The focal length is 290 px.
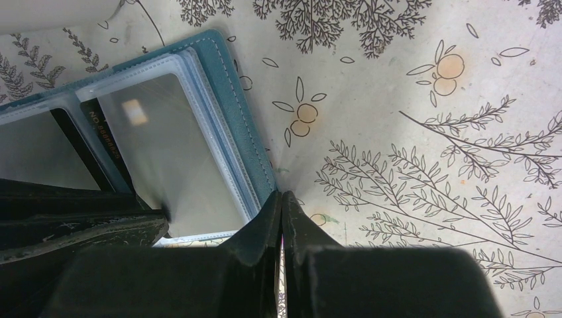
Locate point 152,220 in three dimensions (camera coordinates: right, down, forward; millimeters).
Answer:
(-66, 30, 144)

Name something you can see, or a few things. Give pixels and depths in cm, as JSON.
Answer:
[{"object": "open card holder", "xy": [233, 93], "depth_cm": 12.7}]

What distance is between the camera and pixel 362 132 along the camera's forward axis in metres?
0.131

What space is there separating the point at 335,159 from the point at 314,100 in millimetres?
30

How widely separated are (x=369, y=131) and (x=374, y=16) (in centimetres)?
4.7

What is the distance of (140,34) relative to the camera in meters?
0.130

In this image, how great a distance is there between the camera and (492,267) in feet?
0.487

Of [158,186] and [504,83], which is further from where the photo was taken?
[158,186]

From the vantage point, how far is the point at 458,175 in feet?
0.432

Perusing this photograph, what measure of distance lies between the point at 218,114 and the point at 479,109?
11.1 cm

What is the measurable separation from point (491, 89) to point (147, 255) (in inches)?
5.32

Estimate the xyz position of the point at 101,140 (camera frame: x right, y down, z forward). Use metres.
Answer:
(-0.090, -0.011, 0.140)

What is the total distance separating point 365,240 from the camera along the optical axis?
6.11 inches

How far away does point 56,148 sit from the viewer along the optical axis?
0.472 ft

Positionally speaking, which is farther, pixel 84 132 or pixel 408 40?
pixel 84 132

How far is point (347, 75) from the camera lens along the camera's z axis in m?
0.122

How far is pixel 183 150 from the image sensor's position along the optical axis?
0.135 m
